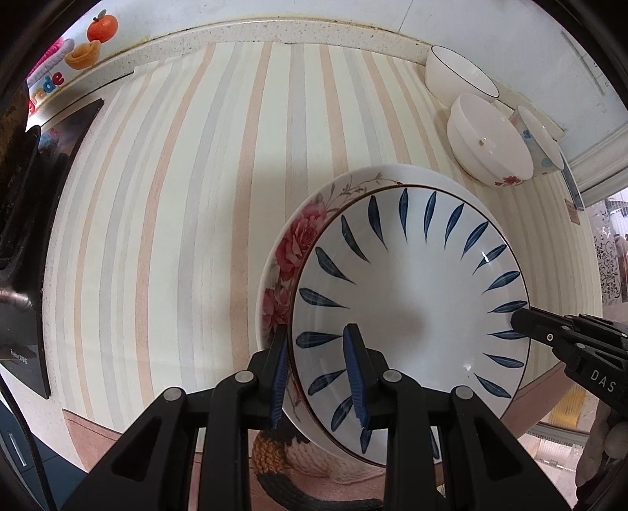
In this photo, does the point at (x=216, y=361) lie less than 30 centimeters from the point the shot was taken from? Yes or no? yes
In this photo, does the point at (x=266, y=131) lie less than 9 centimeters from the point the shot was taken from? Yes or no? no
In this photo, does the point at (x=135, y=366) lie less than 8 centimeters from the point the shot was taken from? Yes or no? no
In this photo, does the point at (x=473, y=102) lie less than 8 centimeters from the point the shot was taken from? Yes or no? no
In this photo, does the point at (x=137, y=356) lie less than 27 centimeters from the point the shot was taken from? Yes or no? yes
